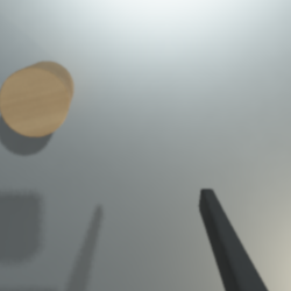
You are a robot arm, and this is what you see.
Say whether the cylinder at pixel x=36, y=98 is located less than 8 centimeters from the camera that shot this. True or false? false
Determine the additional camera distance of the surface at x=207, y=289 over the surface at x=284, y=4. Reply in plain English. How much farther the surface at x=207, y=289 is than the surface at x=284, y=4 from the camera: 3.9 centimeters.
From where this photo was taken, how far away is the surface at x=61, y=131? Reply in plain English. The surface at x=61, y=131 is at a depth of 23.8 centimeters.
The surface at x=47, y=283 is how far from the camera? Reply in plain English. The depth of the surface at x=47, y=283 is 26.1 centimeters.
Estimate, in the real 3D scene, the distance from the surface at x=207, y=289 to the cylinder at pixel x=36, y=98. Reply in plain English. Going straight from the surface at x=207, y=289 to the cylinder at pixel x=36, y=98 covers 17.6 centimeters.
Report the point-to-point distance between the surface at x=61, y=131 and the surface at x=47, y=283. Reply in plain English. Measured point to point, the surface at x=61, y=131 and the surface at x=47, y=283 are 10.0 centimeters apart.
